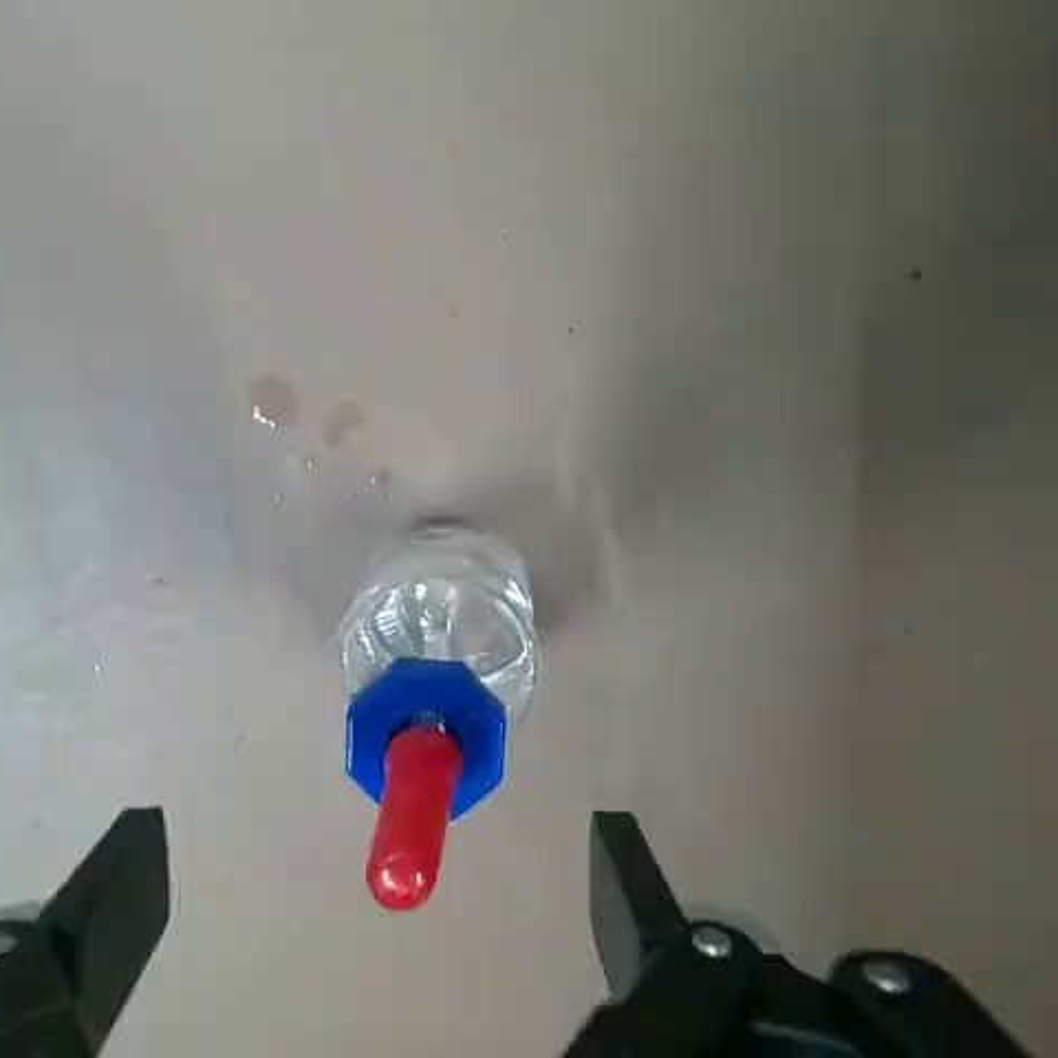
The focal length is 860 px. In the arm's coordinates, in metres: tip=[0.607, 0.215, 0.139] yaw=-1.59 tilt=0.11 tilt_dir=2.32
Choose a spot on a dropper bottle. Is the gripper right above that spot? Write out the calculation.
Dropper bottle: at (433, 684)
Going straight down, the gripper lands at: (383, 831)
Offset right in the image ≈ 0.007 m
Offset up in the image ≈ 0.017 m
Image right, in the arm's axes = (cos(yaw), sin(yaw)) = (cos(-1.59), sin(-1.59)) = (-0.019, -1.000)
Image up, in the arm's axes = (-sin(yaw), cos(yaw)) = (1.000, -0.019)
Move = offset right · image right + offset up · image up = 0.007 · (-0.019, -1.000) + 0.017 · (1.000, -0.019) = (0.017, -0.007) m
New position = tip + move = (0.607, 0.215) + (0.017, -0.007) = (0.624, 0.208) m
Distance to move = √(0.017² + (-0.007)²) = 0.018 m
Lined up (within 0.02 m)? 0.018 < 0.02, so yes
